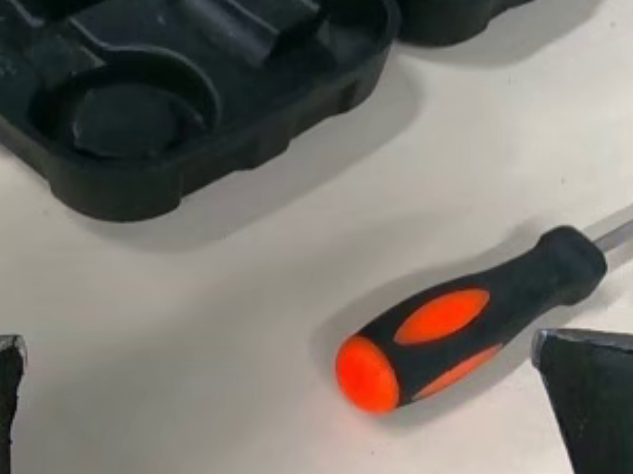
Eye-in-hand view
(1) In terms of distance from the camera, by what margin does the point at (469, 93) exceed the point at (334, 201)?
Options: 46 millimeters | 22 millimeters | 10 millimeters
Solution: 46 millimeters
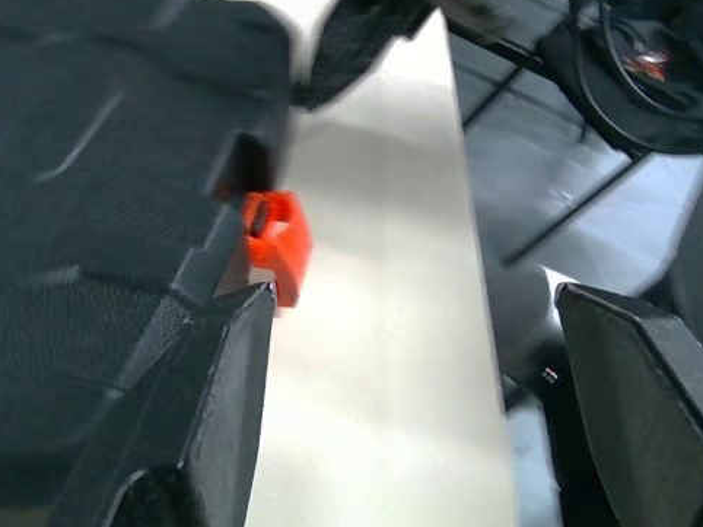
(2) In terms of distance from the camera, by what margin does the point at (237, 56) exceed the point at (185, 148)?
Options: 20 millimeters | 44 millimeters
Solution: 44 millimeters
